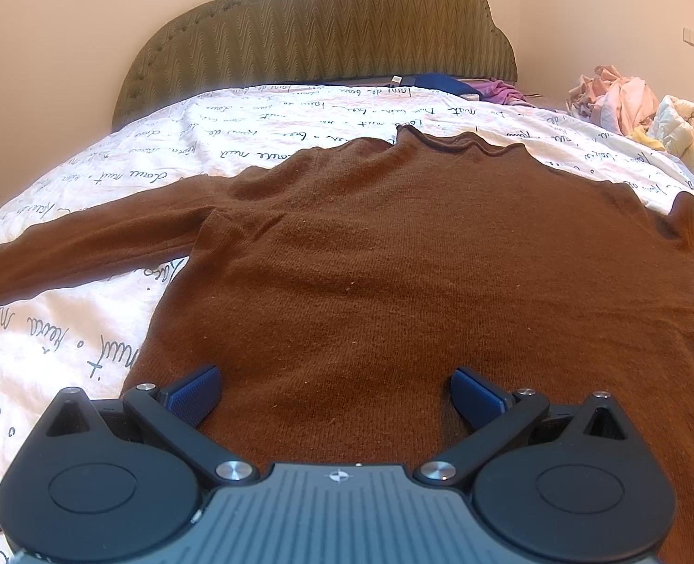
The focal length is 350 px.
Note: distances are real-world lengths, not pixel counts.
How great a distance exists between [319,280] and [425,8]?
1.552 meters

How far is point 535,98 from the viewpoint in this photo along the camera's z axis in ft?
4.040

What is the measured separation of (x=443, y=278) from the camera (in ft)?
0.618

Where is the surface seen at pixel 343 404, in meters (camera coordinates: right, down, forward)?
(-0.001, 0.048, 0.132)

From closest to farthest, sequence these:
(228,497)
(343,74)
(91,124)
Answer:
(228,497) → (91,124) → (343,74)

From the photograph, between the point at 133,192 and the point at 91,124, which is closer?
the point at 133,192

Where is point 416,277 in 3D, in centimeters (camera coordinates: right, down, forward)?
(3.8, -0.3, 18.7)

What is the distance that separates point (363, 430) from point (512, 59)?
2.297 meters

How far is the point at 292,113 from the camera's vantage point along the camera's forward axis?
455mm

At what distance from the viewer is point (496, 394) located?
0.102m

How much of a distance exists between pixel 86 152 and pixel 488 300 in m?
0.623

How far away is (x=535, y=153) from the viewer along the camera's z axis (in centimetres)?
39.4

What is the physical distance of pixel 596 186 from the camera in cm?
32.4

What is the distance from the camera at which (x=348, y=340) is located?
155 millimetres

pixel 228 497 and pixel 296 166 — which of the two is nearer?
pixel 228 497

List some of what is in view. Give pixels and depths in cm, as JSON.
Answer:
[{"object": "brown knit sweater", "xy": [412, 255], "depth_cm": 20.1}, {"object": "green headboard", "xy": [324, 31], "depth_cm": 97.3}, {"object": "white printed bedcover", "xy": [63, 330], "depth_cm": 14.8}]

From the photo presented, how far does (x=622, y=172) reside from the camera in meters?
0.368

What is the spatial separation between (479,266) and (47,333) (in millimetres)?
261
